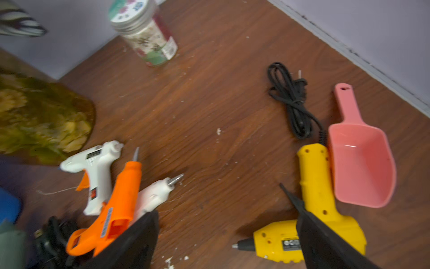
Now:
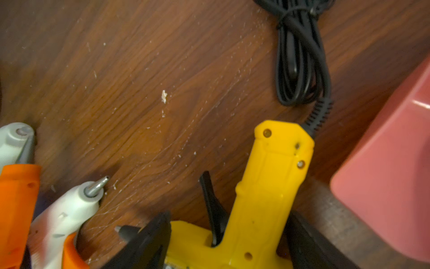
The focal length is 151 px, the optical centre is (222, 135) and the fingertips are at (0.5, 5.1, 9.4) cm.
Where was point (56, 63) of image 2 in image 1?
[146, 108]
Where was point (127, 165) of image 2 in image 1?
[191, 169]
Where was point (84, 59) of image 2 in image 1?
[167, 107]
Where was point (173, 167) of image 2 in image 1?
[223, 170]
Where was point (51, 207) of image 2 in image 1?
[143, 191]
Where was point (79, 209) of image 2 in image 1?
[163, 193]
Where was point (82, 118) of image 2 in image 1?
[161, 141]
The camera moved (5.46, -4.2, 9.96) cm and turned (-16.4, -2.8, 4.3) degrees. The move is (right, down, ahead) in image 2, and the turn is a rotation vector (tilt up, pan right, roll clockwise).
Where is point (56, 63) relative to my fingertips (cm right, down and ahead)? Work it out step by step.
Same point in image 1: (146, 108)
Lens distortion: small
Corrected for the turn = (146, 108) rotated by (16.4, 2.8, -4.3) degrees = (145, 67)
Shift in x = 145 - 56 = 89 px
Pixels from centre = 145 - 222 = -77 px
Depth = (focal length * move right - pixels from centre * move ahead) / shift = (151 * 5.46 - (-77) * 9.96) / 89 = (824.46 - (-766.92)) / 89 = 1591.38 / 89 = 17.9 cm
Right of the camera: about -19.8 cm
Down from the camera: about -8.0 cm
From the fingertips = (right, down, depth) - fingertips = (-19.8, -8.0, 17.9) - (0.5, 5.1, 9.4) = (-20.3, -13.1, 8.5) cm
Between the fingers? no
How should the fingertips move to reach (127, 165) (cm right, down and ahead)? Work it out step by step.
Same point in image 1: (191, 169)
Lens distortion: small
Corrected for the turn = (191, 169) rotated by (16.4, 2.8, -4.3) degrees = (200, 127)
Shift in x = 200 - 127 = 73 px
Pixels from centre = 200 - 222 = -22 px
Depth = (focal length * move right - pixels from centre * move ahead) / shift = (151 * 5.46 - (-22) * 9.96) / 73 = (824.46 - (-219.12)) / 73 = 1043.58 / 73 = 14.3 cm
Right of the camera = (x - centre x) * depth / focal length = (127 - 222) * 14.3 / 151 = -9.0 cm
Down from the camera = (y - centre y) * depth / focal length = (165 - 135) * 14.3 / 151 = 2.8 cm
From the fingertips = (right, down, depth) - fingertips = (-9.0, 2.8, 14.3) - (0.5, 5.1, 9.4) = (-9.5, -2.3, 4.9) cm
Between the fingers? no
